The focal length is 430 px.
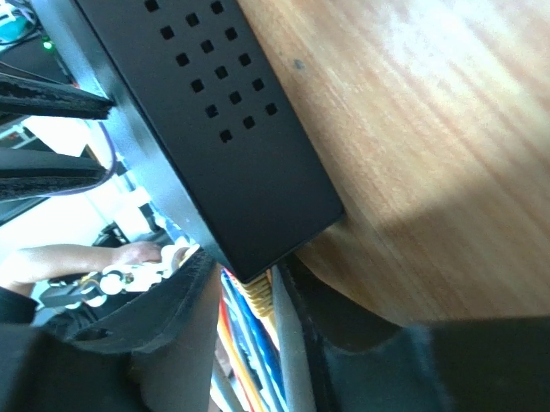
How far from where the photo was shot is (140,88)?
0.073m

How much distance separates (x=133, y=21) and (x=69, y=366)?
0.185ft

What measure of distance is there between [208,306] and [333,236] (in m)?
0.037

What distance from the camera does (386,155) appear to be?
64 millimetres

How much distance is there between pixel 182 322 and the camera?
3.04 inches

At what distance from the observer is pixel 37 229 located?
3.966 metres

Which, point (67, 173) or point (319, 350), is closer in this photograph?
point (319, 350)

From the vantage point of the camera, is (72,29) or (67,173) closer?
(72,29)

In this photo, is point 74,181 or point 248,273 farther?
point 74,181

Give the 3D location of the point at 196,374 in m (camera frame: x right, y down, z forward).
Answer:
(-0.017, 0.035, 0.090)

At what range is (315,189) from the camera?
84mm

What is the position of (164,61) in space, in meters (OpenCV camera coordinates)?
(-0.019, -0.025, 0.073)

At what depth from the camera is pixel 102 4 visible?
0.069 metres

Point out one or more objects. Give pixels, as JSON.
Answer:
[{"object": "yellow plug", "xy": [258, 296]}]

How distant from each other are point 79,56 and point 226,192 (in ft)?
0.185

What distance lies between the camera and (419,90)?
0.050 meters

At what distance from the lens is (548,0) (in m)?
0.033

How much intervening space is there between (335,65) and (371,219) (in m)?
0.030
